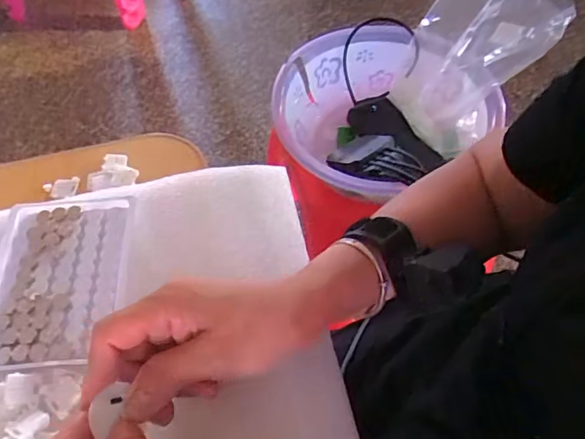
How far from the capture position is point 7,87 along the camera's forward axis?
150.6cm

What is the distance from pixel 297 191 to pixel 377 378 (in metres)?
0.280

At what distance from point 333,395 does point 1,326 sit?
0.222 m

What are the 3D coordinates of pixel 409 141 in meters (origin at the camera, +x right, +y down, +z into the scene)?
(0.166, -0.111, 0.728)

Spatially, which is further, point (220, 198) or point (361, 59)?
point (361, 59)

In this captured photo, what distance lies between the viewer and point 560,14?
1.974 ft

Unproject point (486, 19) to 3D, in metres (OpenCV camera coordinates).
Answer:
(0.242, -0.250, 0.642)

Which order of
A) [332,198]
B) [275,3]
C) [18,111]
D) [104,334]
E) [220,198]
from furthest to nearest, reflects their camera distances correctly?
[275,3] → [18,111] → [332,198] → [220,198] → [104,334]

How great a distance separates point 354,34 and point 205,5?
3.769 feet

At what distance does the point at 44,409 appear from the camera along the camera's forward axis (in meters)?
0.317

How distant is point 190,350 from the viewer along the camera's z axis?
269 millimetres

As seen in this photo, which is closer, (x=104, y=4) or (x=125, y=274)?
(x=125, y=274)

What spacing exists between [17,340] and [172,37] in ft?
4.880

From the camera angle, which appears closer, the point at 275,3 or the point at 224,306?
the point at 224,306

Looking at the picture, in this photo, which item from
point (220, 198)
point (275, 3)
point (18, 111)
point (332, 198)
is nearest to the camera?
point (220, 198)

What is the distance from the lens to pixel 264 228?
1.301 ft

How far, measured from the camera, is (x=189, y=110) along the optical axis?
4.723ft

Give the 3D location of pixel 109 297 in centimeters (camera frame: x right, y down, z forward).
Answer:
(-12.6, 5.4, 35.4)

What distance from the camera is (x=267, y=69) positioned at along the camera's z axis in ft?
5.087

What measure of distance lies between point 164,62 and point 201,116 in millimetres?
295

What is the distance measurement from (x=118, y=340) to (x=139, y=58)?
4.861ft

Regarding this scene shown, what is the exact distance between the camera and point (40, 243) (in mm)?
374

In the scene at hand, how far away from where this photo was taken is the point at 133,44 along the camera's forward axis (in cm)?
164.2
